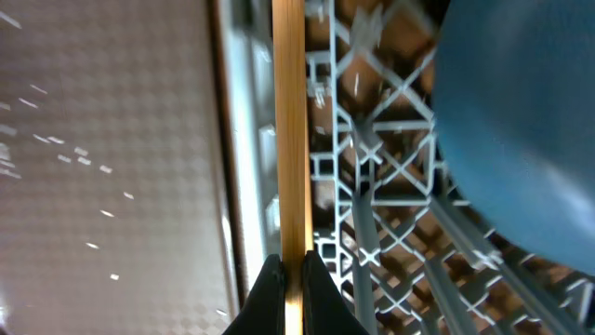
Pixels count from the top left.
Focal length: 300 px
In camera coordinates, the spot at pixel (70, 33) has a depth of 23.5 centimeters.
Between the spot at pixel (465, 222) and the spot at pixel (502, 99), the distance is 8.0 centimeters.
Measured from the camera, the spot at pixel (328, 85) is 20.7 centimeters away.
In this image, the depth of the spot at pixel (396, 98) is roughly 20.4 centimeters.
